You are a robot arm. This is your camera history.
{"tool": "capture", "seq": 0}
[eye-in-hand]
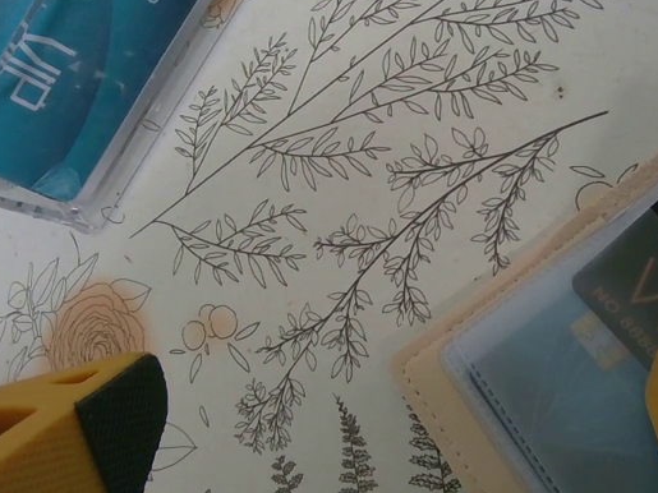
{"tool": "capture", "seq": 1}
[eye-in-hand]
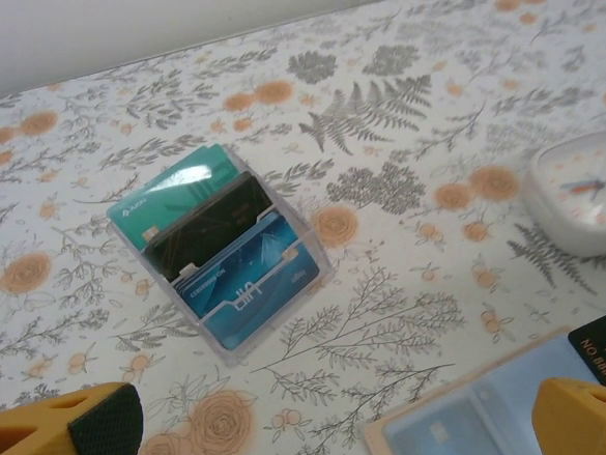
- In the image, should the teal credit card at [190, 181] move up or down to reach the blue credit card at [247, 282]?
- down
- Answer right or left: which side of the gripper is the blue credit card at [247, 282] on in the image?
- left
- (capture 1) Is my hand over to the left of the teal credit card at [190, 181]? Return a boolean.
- false
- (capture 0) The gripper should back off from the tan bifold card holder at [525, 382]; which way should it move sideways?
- left
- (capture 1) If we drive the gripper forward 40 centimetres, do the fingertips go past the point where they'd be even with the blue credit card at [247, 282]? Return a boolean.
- true
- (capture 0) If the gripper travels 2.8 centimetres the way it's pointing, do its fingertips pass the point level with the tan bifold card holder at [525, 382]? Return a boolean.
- true
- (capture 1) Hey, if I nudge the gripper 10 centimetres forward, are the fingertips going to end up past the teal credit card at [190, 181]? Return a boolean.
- false
